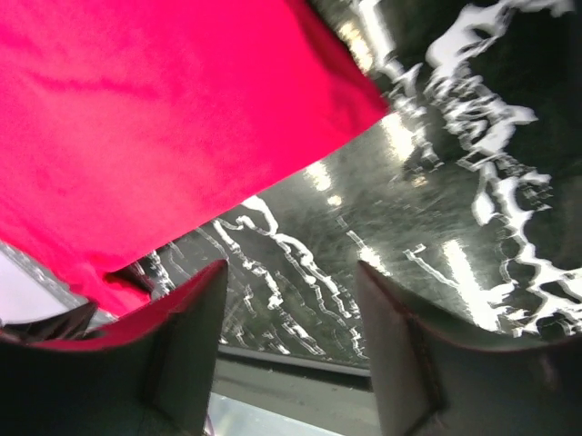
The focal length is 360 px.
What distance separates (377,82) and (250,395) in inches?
19.26

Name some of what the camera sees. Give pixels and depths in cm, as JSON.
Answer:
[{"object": "red cloth", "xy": [137, 119], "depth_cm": 21.2}]

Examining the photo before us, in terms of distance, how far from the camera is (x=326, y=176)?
6.97 inches

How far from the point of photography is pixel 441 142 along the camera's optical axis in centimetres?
13.8

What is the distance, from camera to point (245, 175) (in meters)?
0.201

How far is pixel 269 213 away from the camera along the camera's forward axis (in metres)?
0.217

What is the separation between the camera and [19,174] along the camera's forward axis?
0.361 meters

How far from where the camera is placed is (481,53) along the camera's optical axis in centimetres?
11.2

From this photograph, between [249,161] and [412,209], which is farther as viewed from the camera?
[249,161]

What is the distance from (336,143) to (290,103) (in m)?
0.026

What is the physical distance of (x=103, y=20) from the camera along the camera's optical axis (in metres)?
0.174

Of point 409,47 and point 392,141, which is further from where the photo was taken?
point 392,141

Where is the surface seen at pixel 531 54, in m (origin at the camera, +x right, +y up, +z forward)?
(0.072, 0.051, 0.107)

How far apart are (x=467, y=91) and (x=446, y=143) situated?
0.072 feet

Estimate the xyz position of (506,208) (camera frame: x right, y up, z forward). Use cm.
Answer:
(8.6, 0.5, 14.3)

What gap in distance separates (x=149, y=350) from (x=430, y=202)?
13.0 cm

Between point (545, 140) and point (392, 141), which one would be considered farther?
point (392, 141)

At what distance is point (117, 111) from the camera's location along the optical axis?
0.216m
